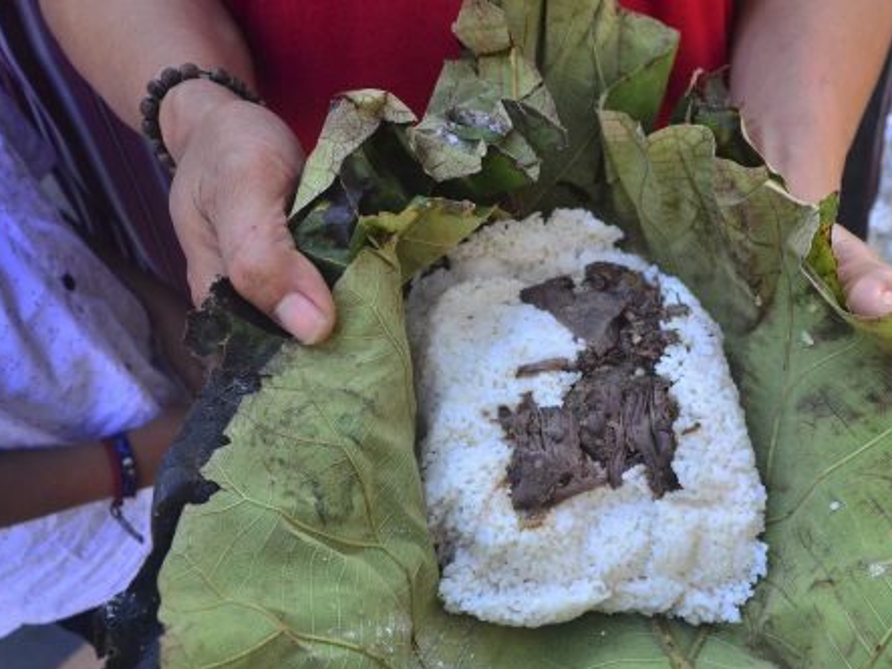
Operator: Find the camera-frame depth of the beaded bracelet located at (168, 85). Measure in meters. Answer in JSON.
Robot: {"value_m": 0.743}
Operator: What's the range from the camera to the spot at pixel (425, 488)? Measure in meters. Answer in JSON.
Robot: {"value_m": 0.655}
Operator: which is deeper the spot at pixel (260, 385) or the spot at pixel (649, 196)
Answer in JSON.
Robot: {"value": "spot at pixel (649, 196)"}
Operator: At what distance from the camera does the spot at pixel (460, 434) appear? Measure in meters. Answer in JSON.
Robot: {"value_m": 0.664}
